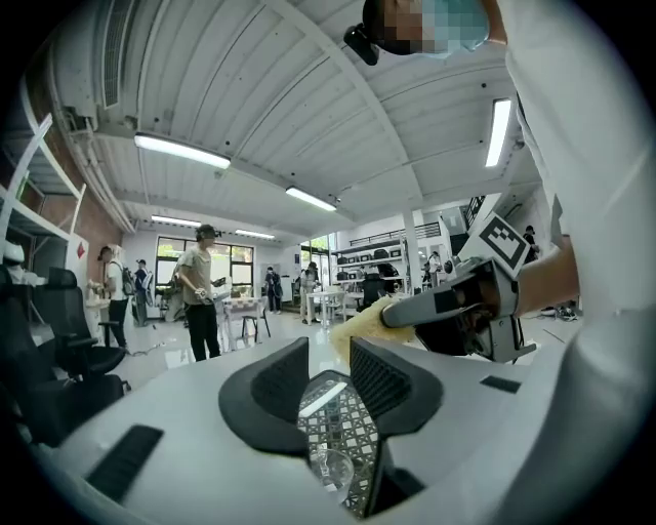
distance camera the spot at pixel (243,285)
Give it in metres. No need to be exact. Estimated at 4.8m.
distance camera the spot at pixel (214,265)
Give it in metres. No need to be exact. Estimated at 4.3m.
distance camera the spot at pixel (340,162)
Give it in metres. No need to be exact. Estimated at 2.2m.
